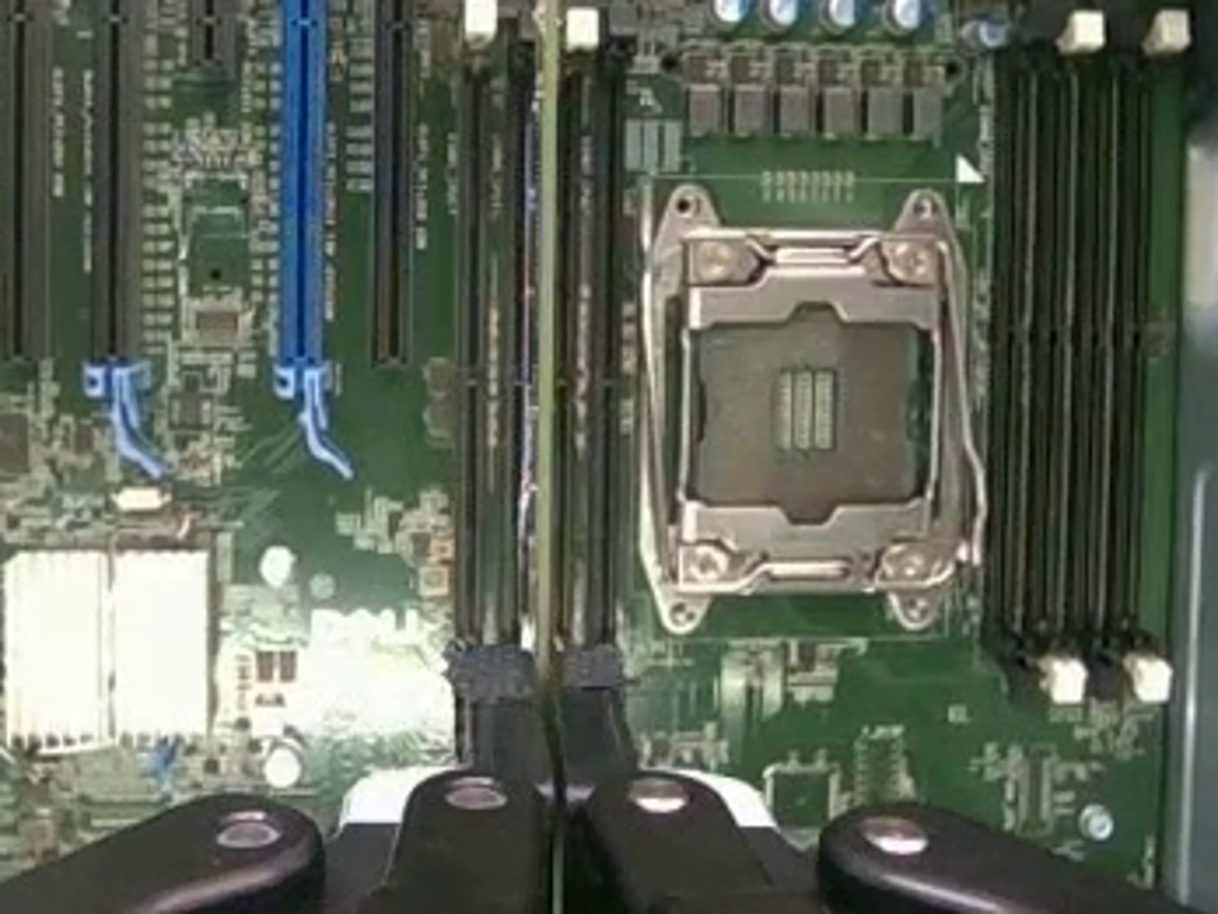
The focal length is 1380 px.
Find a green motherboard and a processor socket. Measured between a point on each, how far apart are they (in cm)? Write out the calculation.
Green motherboard: at (215, 446), depth ≈ 31.1 cm
Processor socket: at (806, 428), depth ≈ 31.8 cm
Difference in the image plane ≈ 13.5 cm
Depth difference = 31.8 - 31.1 = 0.7 cm
Total distance = sqrt(difference in the image plane^2 + depth difference^2) = sqrt(13.5^2 + 0.7^2) = 13.5 cm
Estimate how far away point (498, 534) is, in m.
0.31
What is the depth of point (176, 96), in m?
0.31
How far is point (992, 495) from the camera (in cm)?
32.1
